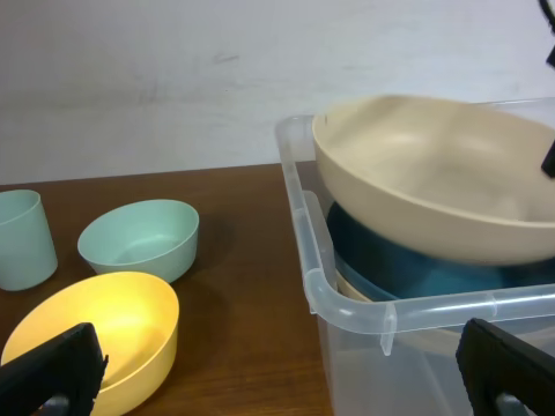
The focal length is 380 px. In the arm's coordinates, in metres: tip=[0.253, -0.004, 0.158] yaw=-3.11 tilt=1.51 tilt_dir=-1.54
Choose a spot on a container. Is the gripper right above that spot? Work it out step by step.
Container: at (392, 376)
Where the gripper would land: below the image
Error right in the image ≈ 0.062 m
Error up in the image ≈ 0.087 m
Image right, in the arm's axes = (cos(yaw), sin(yaw)) = (cos(-3.11), sin(-3.11)) = (-1.000, -0.032)
Image up, in the arm's axes = (-sin(yaw), cos(yaw)) = (0.032, -1.000)
Move = error right × image right + error up × image up = 0.062 × (-1.000, -0.032) + 0.087 × (0.032, -1.000) = (-0.059, -0.089) m
Target = tip + move = (0.253, -0.004) + (-0.059, -0.089) = (0.194, -0.093) m
Distance to move = √((-0.059)² + (-0.089)²) = 0.107 m
Lined up (within 0.02 m)? 0.107 ≥ 0.02, so no
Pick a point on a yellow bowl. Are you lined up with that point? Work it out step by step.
Yellow bowl: at (125, 301)
Where the gripper would land: below the image
Error right in the image ≈ -0.142 m
Error up in the image ≈ 0.172 m
Image right, in the arm's axes = (cos(yaw), sin(yaw)) = (cos(-3.11), sin(-3.11)) = (-1.000, -0.032)
Image up, in the arm's axes = (-sin(yaw), cos(yaw)) = (0.032, -1.000)
Move = error right × image right + error up × image up = -0.142 × (-1.000, -0.032) + 0.172 × (0.032, -1.000) = (0.148, -0.167) m
Target = tip + move = (0.253, -0.004) + (0.148, -0.167) = (0.401, -0.171) m
Distance to move = √(0.148² + (-0.167)²) = 0.223 m
Lined up (within 0.02 m)? 0.223 ≥ 0.02, so no
